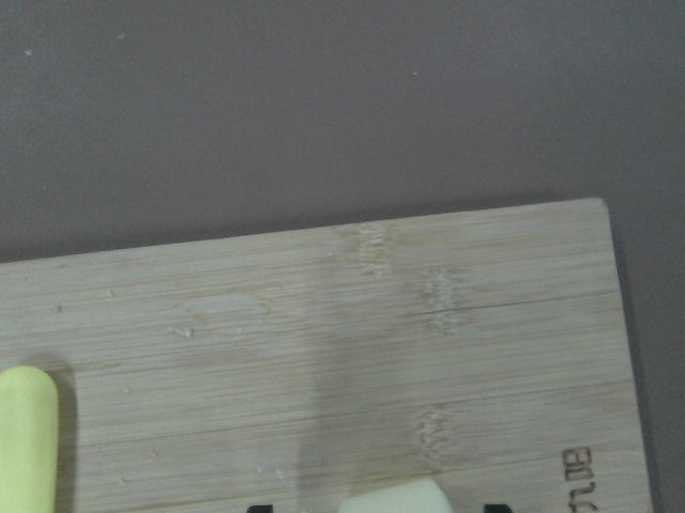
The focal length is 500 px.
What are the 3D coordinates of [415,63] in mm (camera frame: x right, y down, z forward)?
(28, -77, 195)

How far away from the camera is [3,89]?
190mm

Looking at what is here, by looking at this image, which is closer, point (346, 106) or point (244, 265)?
point (244, 265)

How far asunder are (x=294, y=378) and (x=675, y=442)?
0.472 feet

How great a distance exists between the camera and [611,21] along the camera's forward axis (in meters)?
0.198

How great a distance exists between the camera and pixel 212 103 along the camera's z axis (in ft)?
0.629

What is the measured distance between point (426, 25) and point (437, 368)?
0.132 meters

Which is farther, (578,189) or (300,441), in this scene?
(578,189)

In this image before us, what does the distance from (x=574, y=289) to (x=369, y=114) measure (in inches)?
3.87

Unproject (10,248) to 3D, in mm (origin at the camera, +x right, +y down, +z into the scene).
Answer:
(-124, -4, 184)

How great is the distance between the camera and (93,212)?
0.612ft

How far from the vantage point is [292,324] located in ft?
0.554

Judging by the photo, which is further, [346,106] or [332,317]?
[346,106]

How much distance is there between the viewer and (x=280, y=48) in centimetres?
19.4

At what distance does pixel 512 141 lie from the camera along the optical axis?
0.633 ft

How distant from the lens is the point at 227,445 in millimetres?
165

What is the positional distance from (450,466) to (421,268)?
0.219ft

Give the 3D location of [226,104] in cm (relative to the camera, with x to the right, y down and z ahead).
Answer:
(-4.5, -6.0, 19.2)

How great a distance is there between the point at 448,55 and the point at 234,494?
0.586 feet

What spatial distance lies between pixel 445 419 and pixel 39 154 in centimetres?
17.8

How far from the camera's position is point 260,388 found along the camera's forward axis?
6.57 inches
